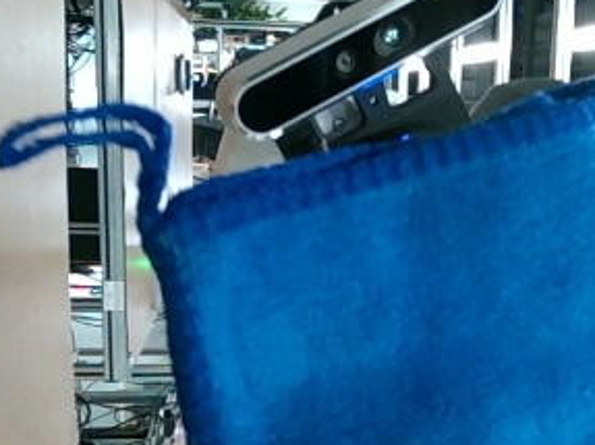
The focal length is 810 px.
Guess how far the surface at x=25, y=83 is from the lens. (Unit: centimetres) about 120.6 cm
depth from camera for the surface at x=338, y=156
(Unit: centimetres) about 15.9 cm
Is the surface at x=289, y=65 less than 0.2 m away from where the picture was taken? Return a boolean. false
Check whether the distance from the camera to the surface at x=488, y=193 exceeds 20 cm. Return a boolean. false
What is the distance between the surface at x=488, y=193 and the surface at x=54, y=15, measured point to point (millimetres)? about 1340 mm
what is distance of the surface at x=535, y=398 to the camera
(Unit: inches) about 6.3 in
